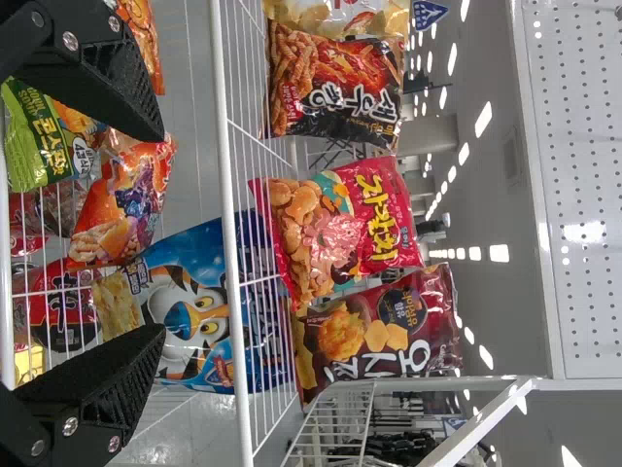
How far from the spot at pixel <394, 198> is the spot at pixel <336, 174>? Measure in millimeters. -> 94 mm
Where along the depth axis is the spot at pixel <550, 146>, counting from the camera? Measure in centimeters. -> 52.9 cm
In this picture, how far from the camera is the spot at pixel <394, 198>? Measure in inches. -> 21.9 in
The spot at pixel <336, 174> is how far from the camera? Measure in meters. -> 0.530 m
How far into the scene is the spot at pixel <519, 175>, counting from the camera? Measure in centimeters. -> 460.8 cm
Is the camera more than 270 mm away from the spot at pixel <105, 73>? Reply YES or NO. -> NO
